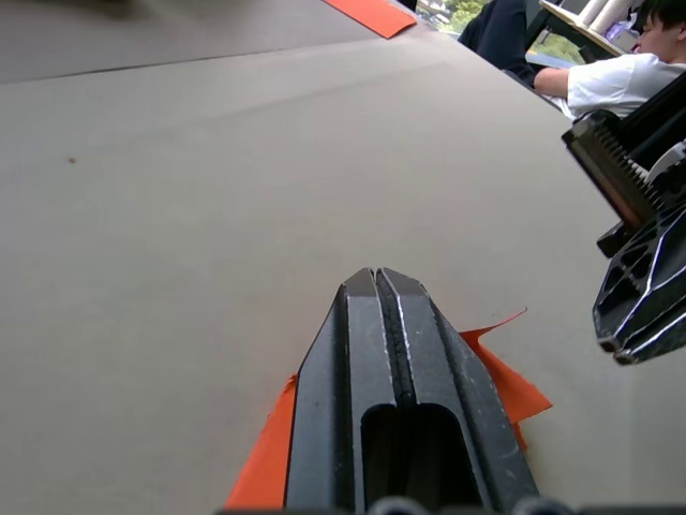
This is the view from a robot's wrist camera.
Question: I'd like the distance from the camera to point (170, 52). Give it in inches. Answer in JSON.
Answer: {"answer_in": 11.0}

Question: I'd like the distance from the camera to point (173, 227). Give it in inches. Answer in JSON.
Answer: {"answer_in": 7.1}

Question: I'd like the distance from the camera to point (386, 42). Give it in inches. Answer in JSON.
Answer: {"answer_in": 18.6}

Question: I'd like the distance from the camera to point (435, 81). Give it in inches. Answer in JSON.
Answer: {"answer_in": 17.8}

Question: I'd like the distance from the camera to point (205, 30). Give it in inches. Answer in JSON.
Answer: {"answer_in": 12.5}

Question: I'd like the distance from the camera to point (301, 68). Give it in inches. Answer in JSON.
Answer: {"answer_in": 13.4}

